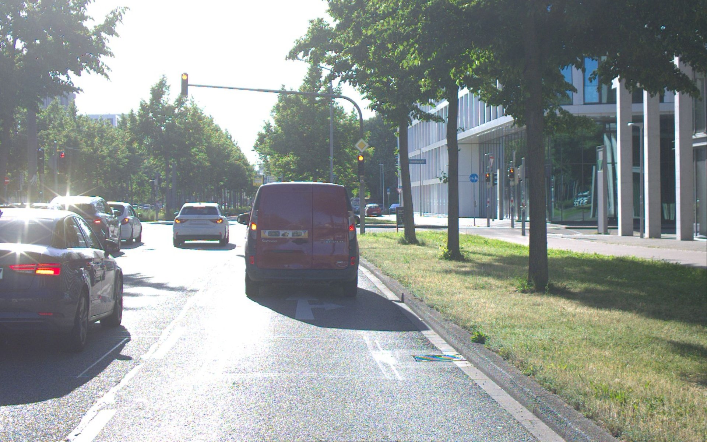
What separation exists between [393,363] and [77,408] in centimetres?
362

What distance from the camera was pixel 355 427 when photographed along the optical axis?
26.6 ft

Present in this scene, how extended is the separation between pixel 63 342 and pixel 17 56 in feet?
86.9

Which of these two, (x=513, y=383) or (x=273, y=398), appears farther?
(x=513, y=383)

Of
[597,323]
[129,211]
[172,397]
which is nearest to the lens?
[172,397]

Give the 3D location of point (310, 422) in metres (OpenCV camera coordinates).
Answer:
(-0.27, 1.34, 8.25)

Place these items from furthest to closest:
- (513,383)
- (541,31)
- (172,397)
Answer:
1. (541,31)
2. (513,383)
3. (172,397)

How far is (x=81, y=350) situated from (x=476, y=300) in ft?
20.0

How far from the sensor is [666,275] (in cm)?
2162

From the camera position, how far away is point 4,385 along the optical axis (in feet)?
32.4

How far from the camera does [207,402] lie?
9026mm

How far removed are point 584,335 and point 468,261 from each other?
523 inches

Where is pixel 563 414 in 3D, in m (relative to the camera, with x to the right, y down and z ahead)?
(1.41, 1.31, 8.38)

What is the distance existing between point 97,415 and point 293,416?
131 centimetres

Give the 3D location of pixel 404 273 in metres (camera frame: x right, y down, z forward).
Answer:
(0.94, 1.01, 22.49)

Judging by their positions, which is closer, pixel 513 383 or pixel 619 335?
pixel 513 383

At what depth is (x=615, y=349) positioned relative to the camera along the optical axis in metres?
11.4

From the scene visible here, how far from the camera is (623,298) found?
17042 mm

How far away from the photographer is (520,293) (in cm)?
1771

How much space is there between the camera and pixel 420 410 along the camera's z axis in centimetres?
884

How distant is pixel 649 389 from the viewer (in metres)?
8.89

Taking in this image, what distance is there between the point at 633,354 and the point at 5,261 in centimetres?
559

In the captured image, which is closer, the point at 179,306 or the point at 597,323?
the point at 597,323
